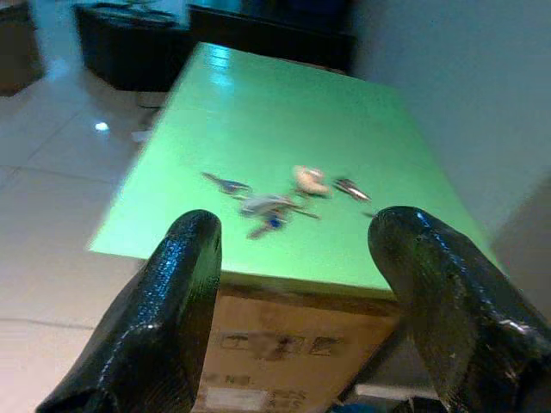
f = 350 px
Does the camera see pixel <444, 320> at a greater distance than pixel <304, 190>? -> no
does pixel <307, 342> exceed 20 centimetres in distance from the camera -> yes
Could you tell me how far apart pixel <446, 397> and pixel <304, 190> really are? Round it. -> ~38 centimetres
